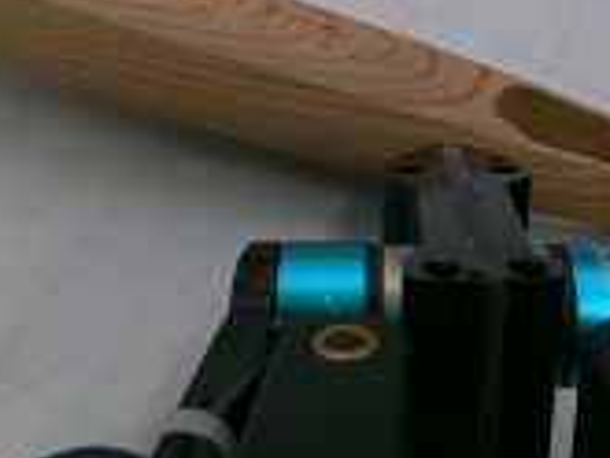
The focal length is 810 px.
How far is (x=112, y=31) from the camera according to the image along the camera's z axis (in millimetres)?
104

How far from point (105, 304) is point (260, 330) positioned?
0.138 ft

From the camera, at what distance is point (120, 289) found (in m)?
0.11

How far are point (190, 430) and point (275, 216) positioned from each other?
0.05 meters

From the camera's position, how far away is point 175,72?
106 mm

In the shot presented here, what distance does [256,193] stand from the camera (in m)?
0.12

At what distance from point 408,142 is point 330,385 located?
42 millimetres

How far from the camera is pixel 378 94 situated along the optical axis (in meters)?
0.10

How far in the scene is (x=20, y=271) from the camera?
0.11 metres

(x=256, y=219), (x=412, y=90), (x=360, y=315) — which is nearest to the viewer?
(x=360, y=315)

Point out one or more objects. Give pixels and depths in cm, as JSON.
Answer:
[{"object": "handle", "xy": [216, 49], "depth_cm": 10.4}]

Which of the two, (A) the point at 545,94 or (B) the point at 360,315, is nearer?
(B) the point at 360,315

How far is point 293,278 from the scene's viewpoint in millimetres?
77

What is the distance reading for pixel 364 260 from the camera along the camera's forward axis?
0.256 ft

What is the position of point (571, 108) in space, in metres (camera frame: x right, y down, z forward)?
(0.034, -0.016, 0.101)

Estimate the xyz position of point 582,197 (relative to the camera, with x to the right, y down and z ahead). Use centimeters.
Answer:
(3.5, -0.4, 10.0)

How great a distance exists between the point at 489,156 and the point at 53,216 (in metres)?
0.06

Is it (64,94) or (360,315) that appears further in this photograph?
(64,94)
